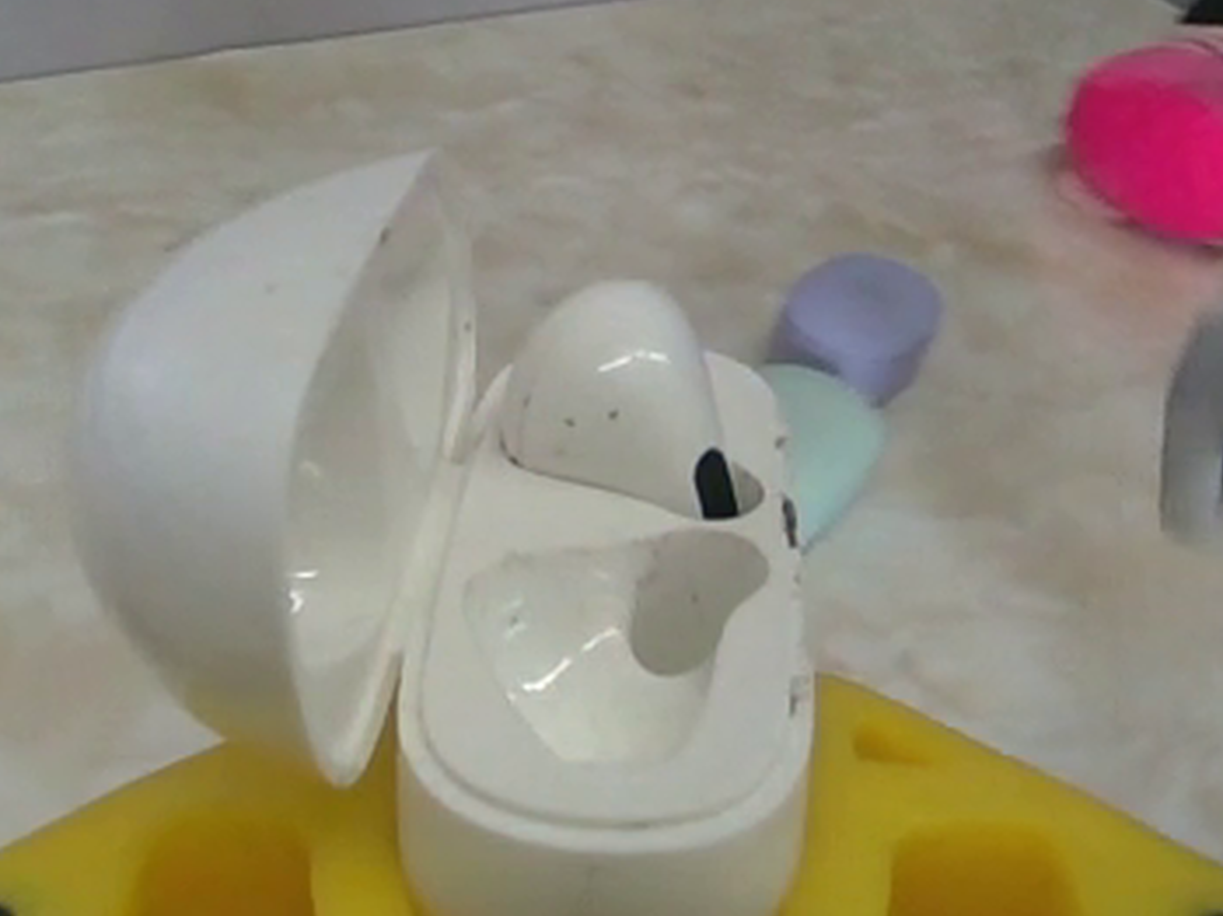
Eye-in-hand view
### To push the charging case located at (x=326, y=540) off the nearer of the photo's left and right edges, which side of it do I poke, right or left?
right

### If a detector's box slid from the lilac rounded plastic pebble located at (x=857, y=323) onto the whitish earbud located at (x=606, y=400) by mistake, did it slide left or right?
left

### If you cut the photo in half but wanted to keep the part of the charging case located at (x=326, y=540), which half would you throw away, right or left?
right

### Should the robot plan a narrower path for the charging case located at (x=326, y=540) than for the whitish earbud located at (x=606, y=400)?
no

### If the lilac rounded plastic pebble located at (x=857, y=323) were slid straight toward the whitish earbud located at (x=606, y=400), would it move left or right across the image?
left

